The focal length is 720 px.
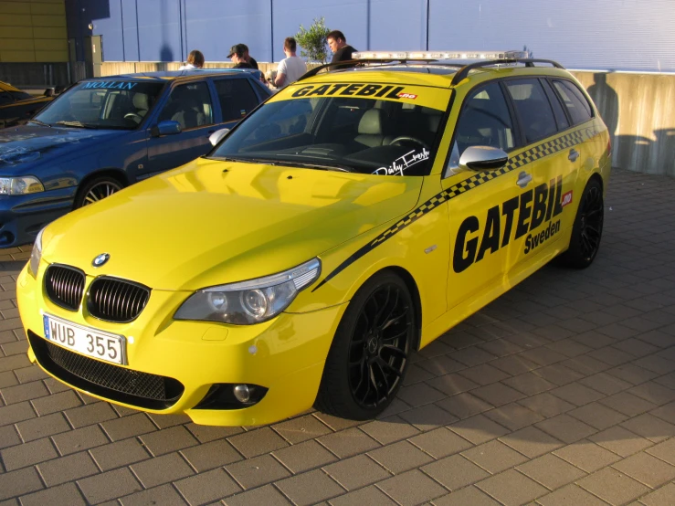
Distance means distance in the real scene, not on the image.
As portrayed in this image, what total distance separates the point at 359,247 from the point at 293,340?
591 millimetres

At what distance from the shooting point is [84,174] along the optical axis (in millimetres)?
6566

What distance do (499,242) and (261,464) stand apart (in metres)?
2.15

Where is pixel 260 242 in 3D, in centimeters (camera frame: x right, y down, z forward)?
(-36, -5, 337)

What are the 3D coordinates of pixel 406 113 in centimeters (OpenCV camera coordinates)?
(43, -87, 454)

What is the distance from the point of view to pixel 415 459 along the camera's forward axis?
11.1 feet

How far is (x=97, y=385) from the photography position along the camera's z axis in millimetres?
3404

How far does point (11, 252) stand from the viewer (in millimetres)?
6828

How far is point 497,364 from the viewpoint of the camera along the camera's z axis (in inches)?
175

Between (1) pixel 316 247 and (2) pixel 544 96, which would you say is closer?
(1) pixel 316 247

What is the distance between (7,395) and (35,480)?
0.96 meters

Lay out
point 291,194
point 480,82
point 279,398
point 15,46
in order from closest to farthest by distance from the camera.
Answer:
point 279,398
point 291,194
point 480,82
point 15,46

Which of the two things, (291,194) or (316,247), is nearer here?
(316,247)

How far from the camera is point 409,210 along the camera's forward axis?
3848 millimetres

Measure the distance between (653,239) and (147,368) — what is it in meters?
5.86

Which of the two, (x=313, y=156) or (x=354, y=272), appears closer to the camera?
(x=354, y=272)

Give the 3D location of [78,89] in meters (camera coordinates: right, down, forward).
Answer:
(-2.88, -1.82, 8.04)

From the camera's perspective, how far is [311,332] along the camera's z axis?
321cm

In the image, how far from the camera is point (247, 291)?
316cm

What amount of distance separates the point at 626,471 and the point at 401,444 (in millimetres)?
1036

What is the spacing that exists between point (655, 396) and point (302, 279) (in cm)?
223

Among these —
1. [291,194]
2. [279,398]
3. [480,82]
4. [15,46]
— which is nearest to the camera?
[279,398]

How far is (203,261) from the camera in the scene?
3.26 meters
